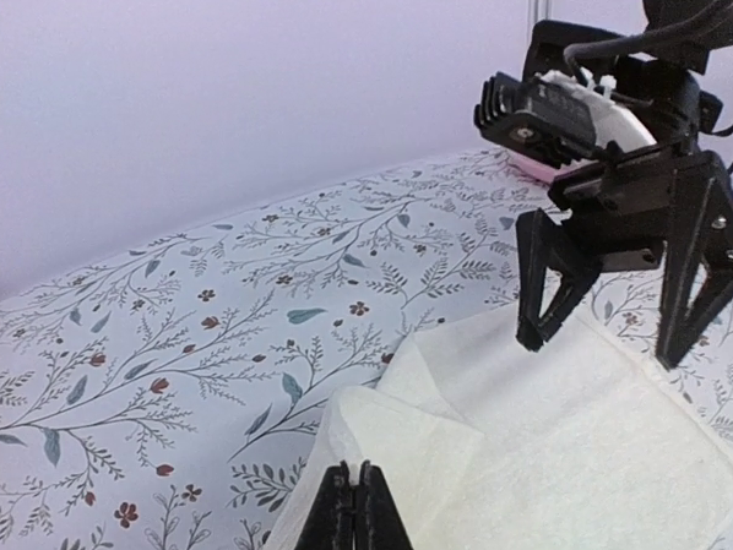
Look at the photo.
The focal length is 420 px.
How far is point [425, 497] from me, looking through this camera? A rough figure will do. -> 21 centimeters.
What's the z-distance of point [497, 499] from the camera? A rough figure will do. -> 21 centimeters.
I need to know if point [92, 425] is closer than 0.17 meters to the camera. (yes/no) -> No.
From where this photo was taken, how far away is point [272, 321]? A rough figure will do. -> 34 centimeters.
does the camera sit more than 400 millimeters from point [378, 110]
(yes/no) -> Yes.
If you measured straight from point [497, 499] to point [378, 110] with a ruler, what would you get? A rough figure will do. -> 50 centimeters.
